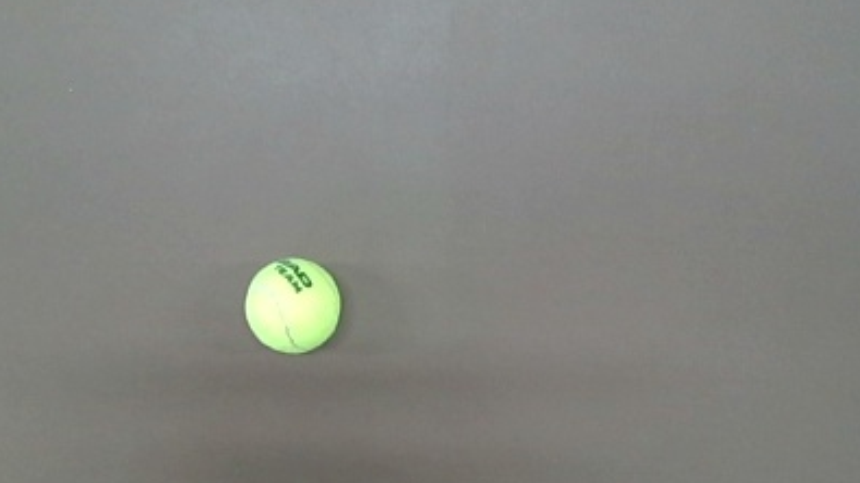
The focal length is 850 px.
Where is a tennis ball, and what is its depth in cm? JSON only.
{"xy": [292, 294], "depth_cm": 56.4}
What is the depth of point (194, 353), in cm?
62.4
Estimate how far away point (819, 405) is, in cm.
62.5
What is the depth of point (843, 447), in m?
0.629
